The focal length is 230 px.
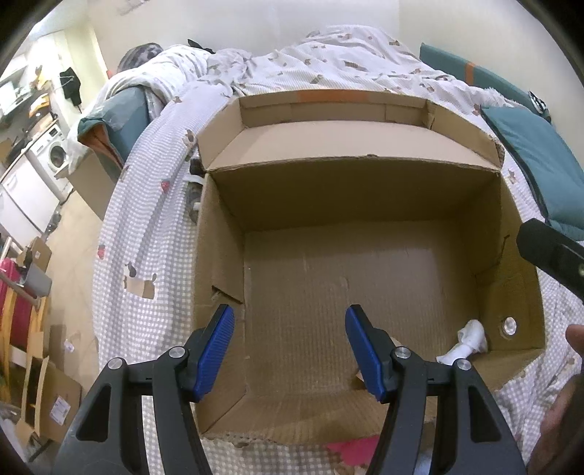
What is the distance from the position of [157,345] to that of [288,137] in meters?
0.261

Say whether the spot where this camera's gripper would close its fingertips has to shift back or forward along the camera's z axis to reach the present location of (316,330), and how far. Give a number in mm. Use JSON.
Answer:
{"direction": "forward", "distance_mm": 72}

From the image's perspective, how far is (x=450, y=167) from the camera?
0.480 feet

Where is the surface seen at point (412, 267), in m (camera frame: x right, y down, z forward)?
(0.133, 0.021, 0.217)

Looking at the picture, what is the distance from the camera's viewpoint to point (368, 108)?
0.266 metres

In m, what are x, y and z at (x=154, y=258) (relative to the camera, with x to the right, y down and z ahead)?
(-0.182, 0.013, 0.264)

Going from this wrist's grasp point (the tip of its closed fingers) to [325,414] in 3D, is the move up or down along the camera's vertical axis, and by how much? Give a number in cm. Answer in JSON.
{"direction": "down", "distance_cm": 8.4}

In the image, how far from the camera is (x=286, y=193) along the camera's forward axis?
18.3 cm

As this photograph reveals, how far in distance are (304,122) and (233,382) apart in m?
0.306

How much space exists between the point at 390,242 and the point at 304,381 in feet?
0.554

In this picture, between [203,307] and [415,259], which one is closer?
[203,307]

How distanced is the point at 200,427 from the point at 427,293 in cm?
23.4

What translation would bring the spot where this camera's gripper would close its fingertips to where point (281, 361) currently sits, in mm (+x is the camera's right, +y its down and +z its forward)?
(-8, 71, 62)

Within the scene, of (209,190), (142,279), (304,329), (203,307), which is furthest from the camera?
(142,279)

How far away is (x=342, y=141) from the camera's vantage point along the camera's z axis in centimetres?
18.0

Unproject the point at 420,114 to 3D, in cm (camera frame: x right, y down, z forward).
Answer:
(20.2, -20.7, 25.7)

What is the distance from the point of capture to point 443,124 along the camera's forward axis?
22.4 cm

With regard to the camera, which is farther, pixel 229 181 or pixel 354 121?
pixel 354 121

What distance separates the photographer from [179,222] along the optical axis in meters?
0.289

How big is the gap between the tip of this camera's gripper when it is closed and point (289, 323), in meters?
0.085

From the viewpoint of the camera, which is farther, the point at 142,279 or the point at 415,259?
the point at 142,279

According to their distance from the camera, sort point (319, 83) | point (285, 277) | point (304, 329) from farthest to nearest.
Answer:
point (319, 83)
point (285, 277)
point (304, 329)

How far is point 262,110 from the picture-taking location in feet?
0.883

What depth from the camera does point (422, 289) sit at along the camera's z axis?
0.207 meters

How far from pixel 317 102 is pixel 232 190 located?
0.200 meters

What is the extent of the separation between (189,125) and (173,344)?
409mm

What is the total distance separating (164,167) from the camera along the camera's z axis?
0.320 metres
